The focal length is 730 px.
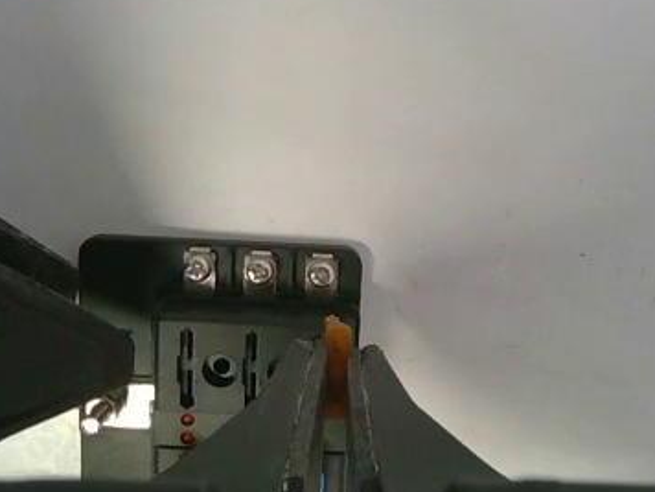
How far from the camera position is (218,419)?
166 mm

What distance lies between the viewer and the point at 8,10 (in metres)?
0.173

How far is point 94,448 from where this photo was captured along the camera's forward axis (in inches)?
7.26

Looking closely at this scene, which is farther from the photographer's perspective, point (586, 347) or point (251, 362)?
point (586, 347)

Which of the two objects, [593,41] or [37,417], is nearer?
[37,417]

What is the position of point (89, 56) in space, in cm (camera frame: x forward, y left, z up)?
(17.5, 5.6, 4.5)

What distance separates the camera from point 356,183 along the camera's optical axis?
179 millimetres

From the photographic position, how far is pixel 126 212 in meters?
0.180

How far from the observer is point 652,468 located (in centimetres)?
19.1

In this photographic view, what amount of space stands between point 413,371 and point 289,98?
7.5 cm

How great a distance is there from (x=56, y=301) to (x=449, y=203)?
0.094 meters

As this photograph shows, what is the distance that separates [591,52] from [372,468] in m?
0.131

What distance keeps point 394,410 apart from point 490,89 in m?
0.100

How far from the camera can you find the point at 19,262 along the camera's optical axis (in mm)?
164

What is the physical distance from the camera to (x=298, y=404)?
0.354 feet

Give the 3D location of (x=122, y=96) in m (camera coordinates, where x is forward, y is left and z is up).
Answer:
(0.176, 0.049, 0.036)

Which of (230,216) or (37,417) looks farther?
(230,216)

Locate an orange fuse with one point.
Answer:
[339, 358]
